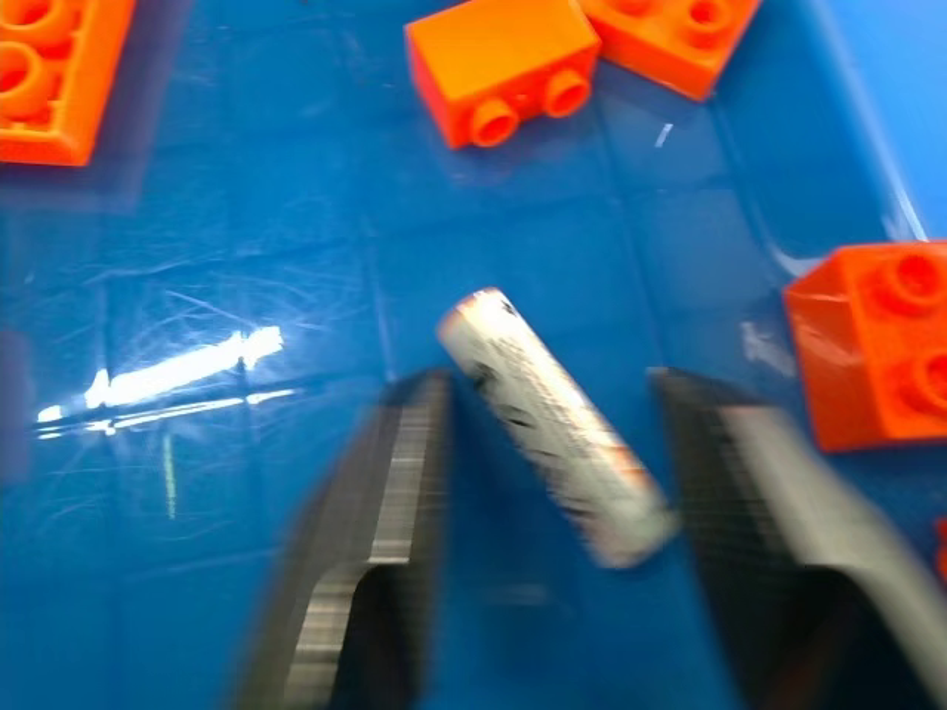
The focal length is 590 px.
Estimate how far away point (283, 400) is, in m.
0.109
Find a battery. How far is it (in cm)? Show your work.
Pixel: (597, 479)
Edge pixels: (466, 297), (648, 552)
Size in the image = √((648 - 466)² + (552 - 297)²) = 313 px
True size ≈ 5.3 cm
Depth = focal length × true size / size in the image = 590 × 5.3 / 313 = 10.0 cm
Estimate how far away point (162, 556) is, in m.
0.102
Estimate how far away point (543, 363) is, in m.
0.101
